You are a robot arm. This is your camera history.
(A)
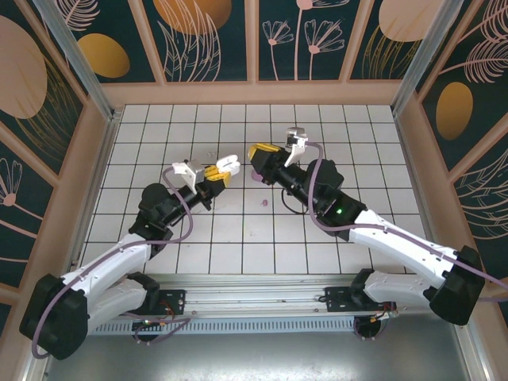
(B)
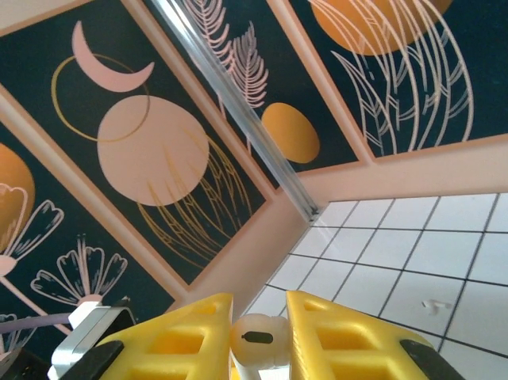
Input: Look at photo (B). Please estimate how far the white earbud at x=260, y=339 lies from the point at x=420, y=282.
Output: The Euclidean distance from the white earbud at x=260, y=339 to the point at x=420, y=282 measures 0.508m.
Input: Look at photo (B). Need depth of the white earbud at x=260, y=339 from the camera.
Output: Along the camera's viewing axis, the white earbud at x=260, y=339 is 0.083m out.
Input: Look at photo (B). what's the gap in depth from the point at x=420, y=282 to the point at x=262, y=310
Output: Compared with the point at x=420, y=282, the point at x=262, y=310 is farther from the lens by 0.179m.
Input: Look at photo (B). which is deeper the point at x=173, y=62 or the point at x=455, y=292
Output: Measured from the camera, the farther of the point at x=173, y=62 and the point at x=455, y=292 is the point at x=173, y=62.
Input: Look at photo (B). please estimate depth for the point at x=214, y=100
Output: The point at x=214, y=100 sits 0.805m from the camera.
